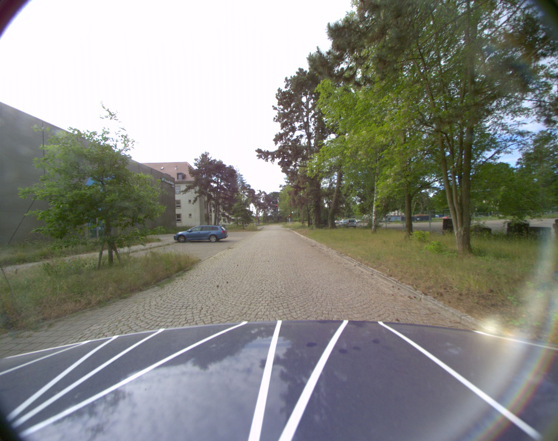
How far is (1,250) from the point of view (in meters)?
9.60

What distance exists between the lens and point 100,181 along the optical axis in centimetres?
648

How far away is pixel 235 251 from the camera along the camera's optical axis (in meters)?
12.3

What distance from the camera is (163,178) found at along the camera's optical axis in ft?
106

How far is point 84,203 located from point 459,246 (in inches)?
443

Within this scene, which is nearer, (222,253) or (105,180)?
(105,180)

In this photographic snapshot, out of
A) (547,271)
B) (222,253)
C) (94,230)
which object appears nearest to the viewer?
(547,271)

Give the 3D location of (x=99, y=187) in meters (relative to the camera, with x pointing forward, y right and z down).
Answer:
(6.79, -6.24, -1.23)

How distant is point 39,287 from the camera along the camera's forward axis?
460 cm

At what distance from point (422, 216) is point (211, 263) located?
56124 millimetres

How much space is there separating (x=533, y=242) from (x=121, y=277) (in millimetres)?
13952

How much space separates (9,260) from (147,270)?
7171mm

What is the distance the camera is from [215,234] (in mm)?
16897

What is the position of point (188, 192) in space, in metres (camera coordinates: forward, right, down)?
(48.14, -22.43, -7.30)

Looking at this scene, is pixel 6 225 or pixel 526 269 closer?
pixel 526 269

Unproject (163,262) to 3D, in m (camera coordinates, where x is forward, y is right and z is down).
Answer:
(7.64, -4.55, 1.53)

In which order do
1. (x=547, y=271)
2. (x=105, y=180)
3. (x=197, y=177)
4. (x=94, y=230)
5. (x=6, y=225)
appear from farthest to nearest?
(x=197, y=177)
(x=6, y=225)
(x=94, y=230)
(x=105, y=180)
(x=547, y=271)

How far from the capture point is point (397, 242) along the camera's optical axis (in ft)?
33.1

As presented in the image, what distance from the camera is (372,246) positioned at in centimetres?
1029

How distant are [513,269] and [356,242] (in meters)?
6.67

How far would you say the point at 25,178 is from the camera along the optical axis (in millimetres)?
14428

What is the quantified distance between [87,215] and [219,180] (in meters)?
41.3

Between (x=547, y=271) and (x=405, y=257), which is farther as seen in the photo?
(x=405, y=257)
